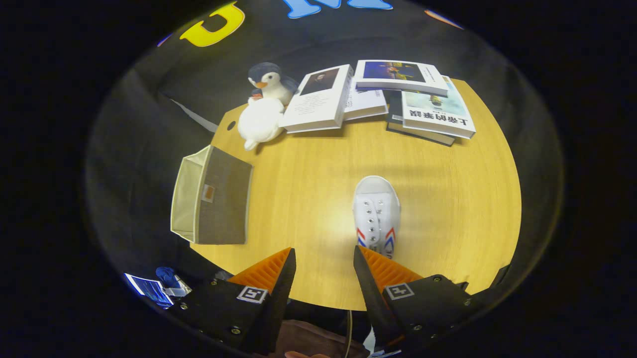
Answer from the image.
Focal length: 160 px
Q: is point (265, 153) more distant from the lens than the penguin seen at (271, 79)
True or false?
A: True
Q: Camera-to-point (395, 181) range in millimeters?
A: 321
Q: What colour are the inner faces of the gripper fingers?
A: They are orange.
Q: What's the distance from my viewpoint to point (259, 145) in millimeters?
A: 504
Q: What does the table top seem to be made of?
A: Wood or wood-effect board.
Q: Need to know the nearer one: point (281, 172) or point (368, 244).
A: point (368, 244)
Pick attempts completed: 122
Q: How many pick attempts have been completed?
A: 122 pick attempts have been completed.
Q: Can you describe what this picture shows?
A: A wide-angle view looks down on a wooden table with a shoe in the middle, a group of books and soft toys towards the far side, and a fabric bin at the left. Two gripper fingers reach in from the bottom edge, and the area behind the table is dark.
